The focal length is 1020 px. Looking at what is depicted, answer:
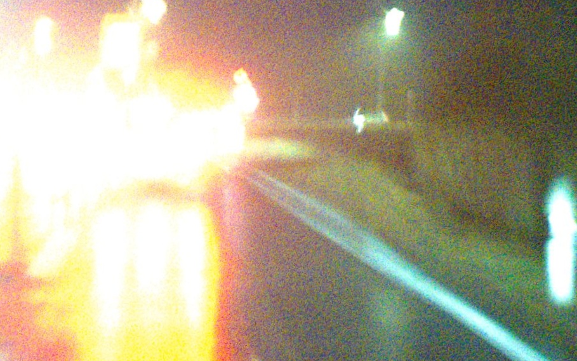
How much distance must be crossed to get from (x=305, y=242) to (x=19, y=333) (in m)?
5.14

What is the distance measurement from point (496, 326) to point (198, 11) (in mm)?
61409

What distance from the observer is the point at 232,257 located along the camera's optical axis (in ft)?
33.1

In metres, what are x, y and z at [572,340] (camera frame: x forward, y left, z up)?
(7.12, -1.91, -1.02)

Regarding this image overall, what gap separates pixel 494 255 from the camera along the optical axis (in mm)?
10390

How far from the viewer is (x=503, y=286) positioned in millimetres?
8798

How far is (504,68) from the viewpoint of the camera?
719 inches

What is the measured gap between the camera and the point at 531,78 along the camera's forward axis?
16.9 m

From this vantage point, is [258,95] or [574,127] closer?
[574,127]

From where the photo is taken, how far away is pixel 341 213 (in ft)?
48.3

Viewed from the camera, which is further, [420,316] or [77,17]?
[77,17]

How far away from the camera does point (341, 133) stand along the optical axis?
7278 centimetres

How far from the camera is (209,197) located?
16.2 m

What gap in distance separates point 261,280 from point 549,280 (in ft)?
8.07

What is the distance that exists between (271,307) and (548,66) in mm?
9749

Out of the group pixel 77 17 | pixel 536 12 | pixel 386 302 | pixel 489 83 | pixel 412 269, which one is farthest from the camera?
pixel 77 17

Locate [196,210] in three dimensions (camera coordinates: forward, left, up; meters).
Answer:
(16.74, 1.51, -0.47)

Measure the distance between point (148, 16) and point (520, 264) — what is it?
58944 mm

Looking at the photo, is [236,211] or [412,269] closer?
[412,269]

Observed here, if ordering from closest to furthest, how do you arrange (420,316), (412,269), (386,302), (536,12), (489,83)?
(420,316)
(386,302)
(412,269)
(536,12)
(489,83)

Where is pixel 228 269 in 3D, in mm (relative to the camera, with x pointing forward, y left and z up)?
(9559, 564, -778)

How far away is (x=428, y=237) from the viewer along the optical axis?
12146 millimetres

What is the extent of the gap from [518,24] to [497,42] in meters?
0.49
